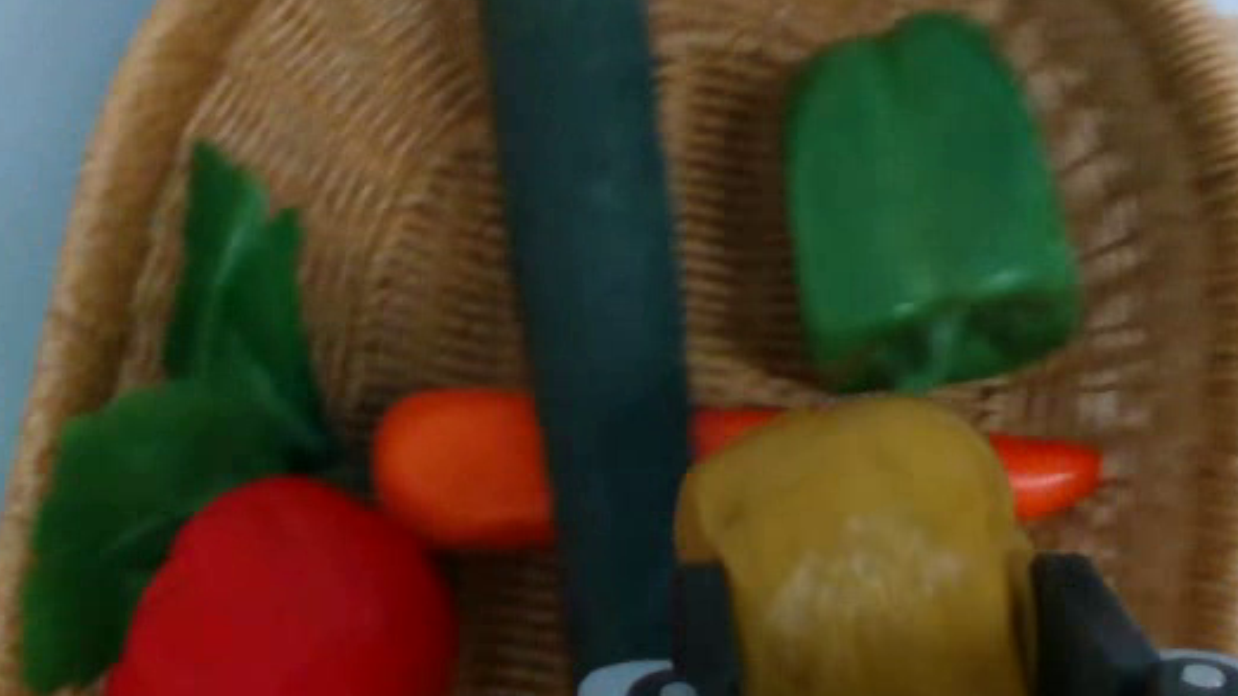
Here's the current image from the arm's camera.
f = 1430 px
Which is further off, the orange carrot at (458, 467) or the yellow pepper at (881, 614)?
The orange carrot
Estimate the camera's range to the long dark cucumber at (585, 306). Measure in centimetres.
About 30.4 cm
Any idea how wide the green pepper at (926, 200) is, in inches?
About 2.3 in
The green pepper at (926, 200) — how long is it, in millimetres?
About 82 mm
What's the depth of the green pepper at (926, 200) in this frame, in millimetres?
About 312 mm
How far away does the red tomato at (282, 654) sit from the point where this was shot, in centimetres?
About 30.6 cm
